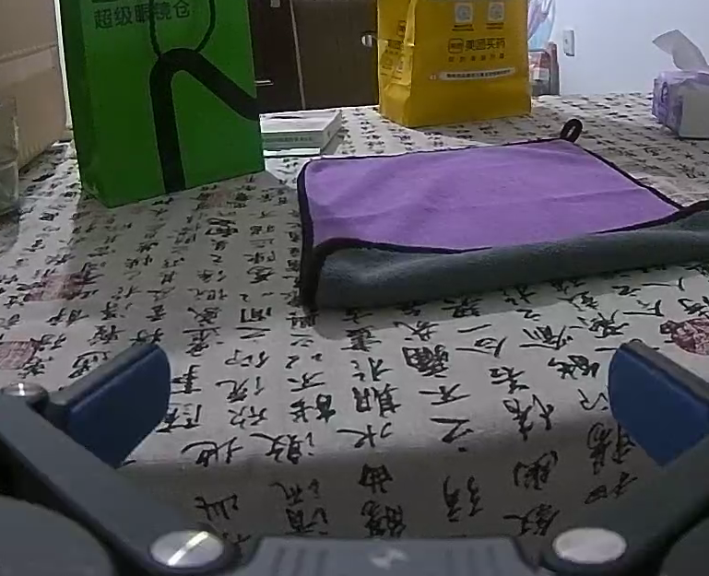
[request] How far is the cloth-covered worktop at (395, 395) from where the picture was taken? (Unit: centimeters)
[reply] Looks like 30.9 centimeters.
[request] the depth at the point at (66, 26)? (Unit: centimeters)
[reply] It's about 57.4 centimeters away.
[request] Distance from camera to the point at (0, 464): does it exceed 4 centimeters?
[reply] Yes.
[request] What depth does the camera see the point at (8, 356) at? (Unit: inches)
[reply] Somewhere near 13.9 inches.
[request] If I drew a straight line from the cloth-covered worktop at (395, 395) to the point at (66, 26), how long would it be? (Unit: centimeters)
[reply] Around 48.7 centimeters.
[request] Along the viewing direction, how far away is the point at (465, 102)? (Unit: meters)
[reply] 0.836 meters or so.
